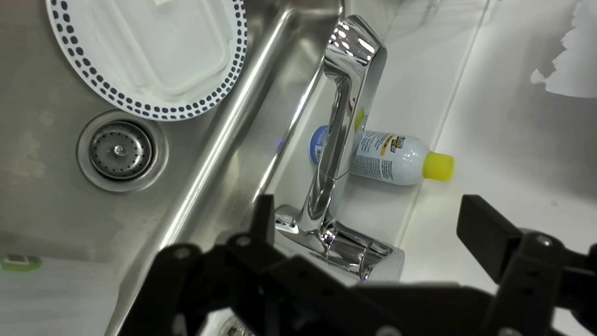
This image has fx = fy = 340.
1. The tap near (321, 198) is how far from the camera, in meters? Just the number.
0.398
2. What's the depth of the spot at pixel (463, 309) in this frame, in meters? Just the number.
0.087
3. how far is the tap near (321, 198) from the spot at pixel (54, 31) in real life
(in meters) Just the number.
0.356
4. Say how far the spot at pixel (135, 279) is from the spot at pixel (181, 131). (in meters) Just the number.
0.223
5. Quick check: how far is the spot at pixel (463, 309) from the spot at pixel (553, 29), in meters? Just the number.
0.539
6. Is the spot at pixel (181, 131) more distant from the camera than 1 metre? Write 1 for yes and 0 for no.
0
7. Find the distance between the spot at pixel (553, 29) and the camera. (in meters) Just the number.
0.470
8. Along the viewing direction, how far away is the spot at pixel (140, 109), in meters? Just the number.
0.468
